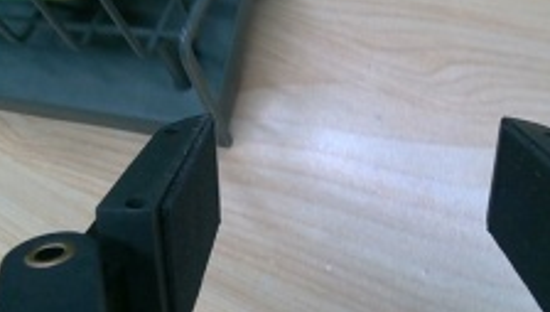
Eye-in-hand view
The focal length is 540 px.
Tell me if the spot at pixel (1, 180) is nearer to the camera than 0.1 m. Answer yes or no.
no
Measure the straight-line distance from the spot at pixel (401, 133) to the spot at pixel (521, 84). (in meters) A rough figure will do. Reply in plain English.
I'd say 0.05 m.
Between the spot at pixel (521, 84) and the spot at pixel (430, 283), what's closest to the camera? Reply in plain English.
That's the spot at pixel (430, 283).
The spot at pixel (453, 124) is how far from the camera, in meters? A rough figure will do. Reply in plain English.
Looks like 0.20 m.
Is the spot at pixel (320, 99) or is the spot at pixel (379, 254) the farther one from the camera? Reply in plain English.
The spot at pixel (320, 99) is deeper.
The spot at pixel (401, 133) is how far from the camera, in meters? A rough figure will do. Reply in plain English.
It's roughly 0.20 m from the lens.
